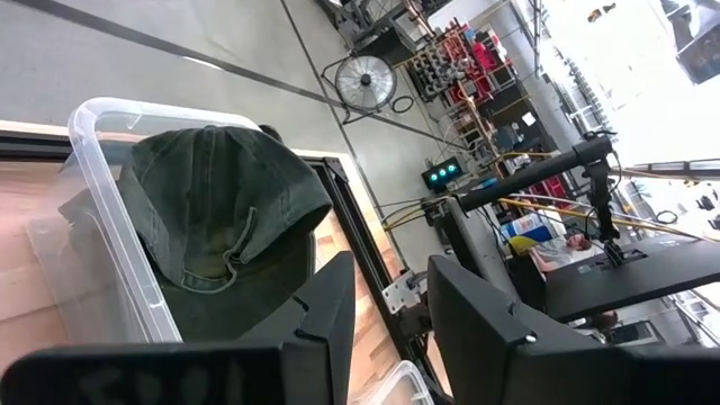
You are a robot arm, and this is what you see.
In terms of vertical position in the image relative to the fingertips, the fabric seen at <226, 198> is further up.
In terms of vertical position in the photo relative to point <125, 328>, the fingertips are further up.
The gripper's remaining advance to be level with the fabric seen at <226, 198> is 23.0 cm.
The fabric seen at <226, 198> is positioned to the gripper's left.
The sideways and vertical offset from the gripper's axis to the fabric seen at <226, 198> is 14.0 cm left and 5.6 cm down.
